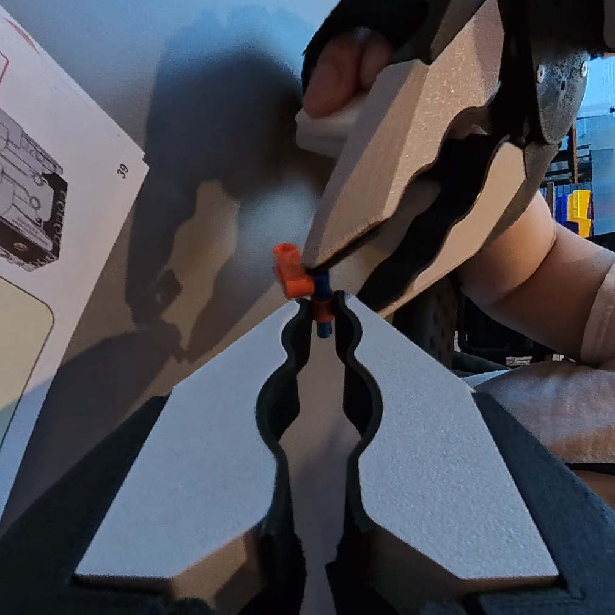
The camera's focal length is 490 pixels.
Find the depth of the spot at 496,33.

16.1 centimetres

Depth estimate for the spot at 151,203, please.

16.3 centimetres

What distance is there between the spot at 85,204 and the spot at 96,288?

2.3 centimetres

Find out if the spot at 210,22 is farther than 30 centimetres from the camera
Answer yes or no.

no

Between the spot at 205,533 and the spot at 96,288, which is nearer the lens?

the spot at 205,533

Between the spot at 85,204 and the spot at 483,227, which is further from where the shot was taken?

the spot at 483,227

